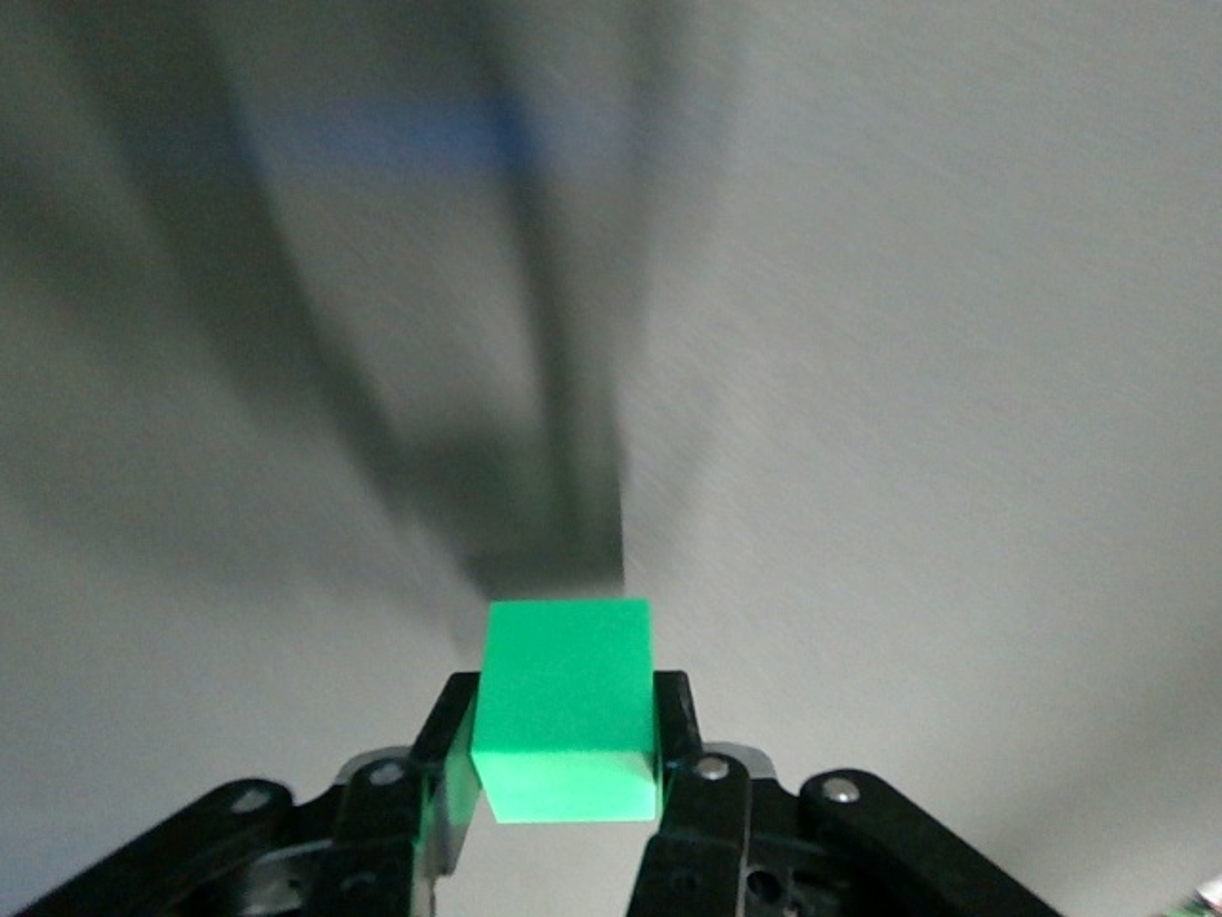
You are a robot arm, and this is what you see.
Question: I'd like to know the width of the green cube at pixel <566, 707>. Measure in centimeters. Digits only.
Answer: 3.3

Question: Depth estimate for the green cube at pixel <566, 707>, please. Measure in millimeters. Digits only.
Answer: 138

